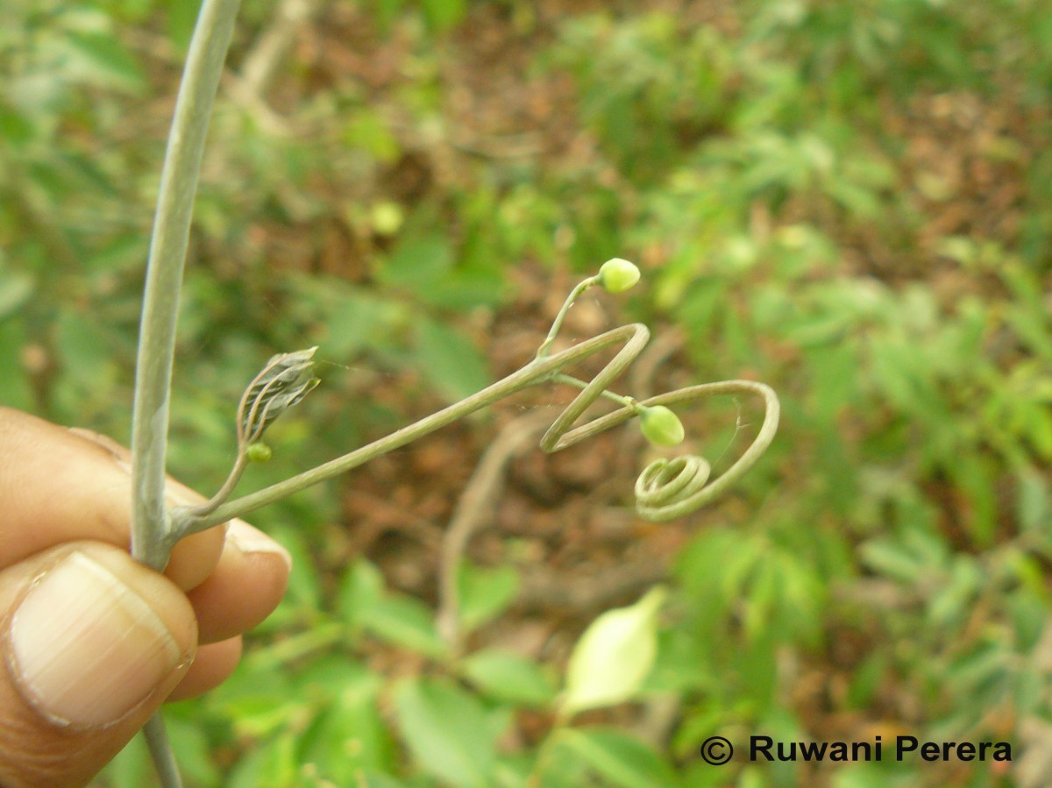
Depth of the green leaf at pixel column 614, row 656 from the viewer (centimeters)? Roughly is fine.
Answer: around 26 cm
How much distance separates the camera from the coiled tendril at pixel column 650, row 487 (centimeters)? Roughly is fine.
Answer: around 13 cm
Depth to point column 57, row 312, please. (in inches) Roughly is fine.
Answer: around 12 in
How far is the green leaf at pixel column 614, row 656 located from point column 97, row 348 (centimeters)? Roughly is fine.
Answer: around 15 cm
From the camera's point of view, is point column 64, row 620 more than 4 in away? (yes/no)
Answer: yes
